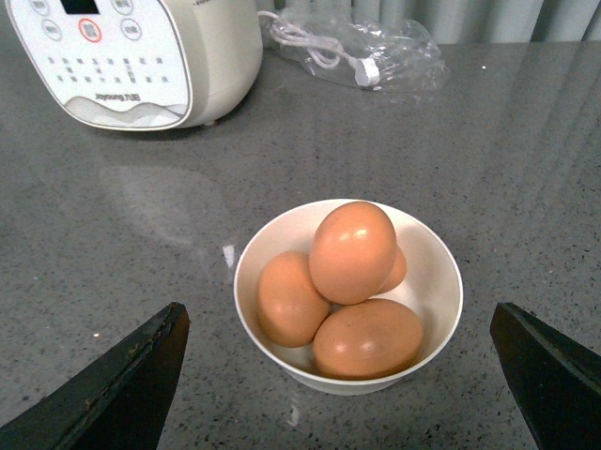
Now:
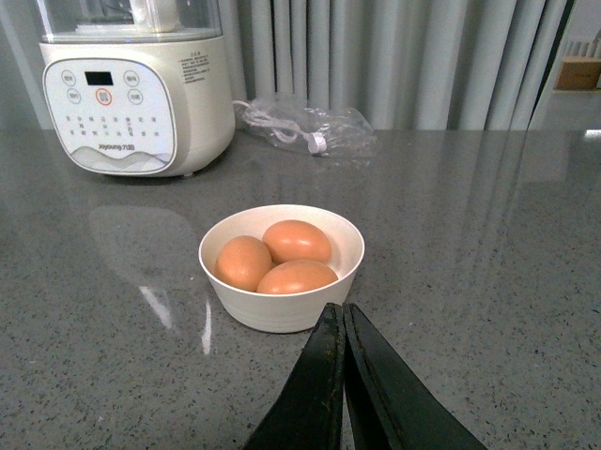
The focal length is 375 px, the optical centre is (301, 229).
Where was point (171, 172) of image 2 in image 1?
[188, 124]
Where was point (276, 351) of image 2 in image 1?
[341, 420]
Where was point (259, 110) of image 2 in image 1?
[291, 23]
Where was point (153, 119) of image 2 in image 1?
[159, 60]
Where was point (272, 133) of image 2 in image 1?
[309, 57]
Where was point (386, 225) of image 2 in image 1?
[466, 206]
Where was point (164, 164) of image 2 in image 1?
[179, 117]
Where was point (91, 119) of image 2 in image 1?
[80, 61]
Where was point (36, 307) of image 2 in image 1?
[43, 338]
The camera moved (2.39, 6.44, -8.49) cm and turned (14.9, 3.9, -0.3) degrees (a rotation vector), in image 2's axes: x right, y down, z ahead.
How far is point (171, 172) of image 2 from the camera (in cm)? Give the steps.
Match in image 1: (188, 124)
Lens distortion: small
Corrected for the turn = (188, 124) rotated by (-14.9, -3.9, 0.3) degrees = (165, 222)
Disparity in y = 222 - 172 = 50 px
Pixels from centre = 222 - 229 = -7 px
Depth = (focal length * move down - pixels from centre * move ahead) / disparity = (375 * 6.44 - (-7) * (-8.49)) / 50 = (2415 - 59.43) / 50 = 2355.57 / 50 = 47.1 cm
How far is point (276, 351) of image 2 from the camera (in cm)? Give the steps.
Match in image 1: (341, 420)
Lens distortion: small
Corrected for the turn = (341, 420) rotated by (-14.9, -3.9, 0.3) degrees = (319, 564)
Disparity in y = 564 - 351 = 213 px
Pixels from centre = 564 - 229 = 335 px
Depth = (focal length * move down - pixels from centre * move ahead) / disparity = (375 * 6.44 - 335 * (-8.49)) / 213 = (2415 - (-2844.15)) / 213 = 5259.15 / 213 = 24.7 cm
